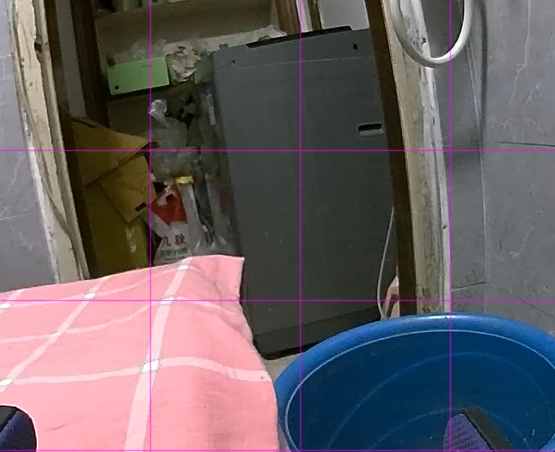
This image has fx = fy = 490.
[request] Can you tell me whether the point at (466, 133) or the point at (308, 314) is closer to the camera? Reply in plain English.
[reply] Between the point at (466, 133) and the point at (308, 314), the one that comes first in depth is the point at (466, 133).
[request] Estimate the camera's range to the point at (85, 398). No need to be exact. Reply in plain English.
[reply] Relative to the camera, the point at (85, 398) sits at a depth of 26 centimetres.
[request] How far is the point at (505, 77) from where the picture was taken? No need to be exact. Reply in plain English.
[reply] The camera depth at the point at (505, 77) is 80 centimetres.
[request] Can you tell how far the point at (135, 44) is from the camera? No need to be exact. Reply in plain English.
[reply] The estimated depth of the point at (135, 44) from the camera is 198 centimetres.
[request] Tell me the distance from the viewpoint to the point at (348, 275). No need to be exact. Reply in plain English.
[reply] The range from the camera to the point at (348, 275) is 135 centimetres.
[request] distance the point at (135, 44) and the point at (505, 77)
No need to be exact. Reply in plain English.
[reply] The straight-line distance between the point at (135, 44) and the point at (505, 77) is 165 centimetres.
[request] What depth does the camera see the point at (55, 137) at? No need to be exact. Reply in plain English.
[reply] The distance from the camera to the point at (55, 137) is 83 centimetres.
